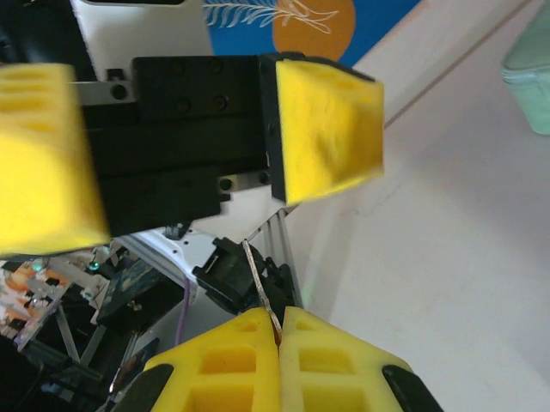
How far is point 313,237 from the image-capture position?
607 mm

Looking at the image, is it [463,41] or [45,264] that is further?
[45,264]

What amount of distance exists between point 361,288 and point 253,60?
0.354m

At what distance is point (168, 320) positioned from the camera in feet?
2.717

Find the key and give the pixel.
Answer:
(260,290)

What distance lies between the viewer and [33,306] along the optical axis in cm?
363.4

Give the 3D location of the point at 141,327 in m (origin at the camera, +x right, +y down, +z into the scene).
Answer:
(-0.346, 0.326, 0.886)

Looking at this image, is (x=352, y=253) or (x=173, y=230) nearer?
(x=173, y=230)

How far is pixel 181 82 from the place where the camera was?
0.444 feet

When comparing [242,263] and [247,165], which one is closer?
[247,165]

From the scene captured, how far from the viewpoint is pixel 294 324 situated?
8.2 cm

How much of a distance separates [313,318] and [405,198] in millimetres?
444

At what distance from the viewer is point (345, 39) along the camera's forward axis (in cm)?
65.6

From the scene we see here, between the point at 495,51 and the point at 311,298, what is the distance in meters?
0.525

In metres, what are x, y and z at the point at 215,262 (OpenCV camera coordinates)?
(-0.076, 0.077, 0.448)

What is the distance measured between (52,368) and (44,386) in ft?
0.753

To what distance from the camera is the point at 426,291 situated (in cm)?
35.7

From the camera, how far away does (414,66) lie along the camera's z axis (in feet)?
2.255
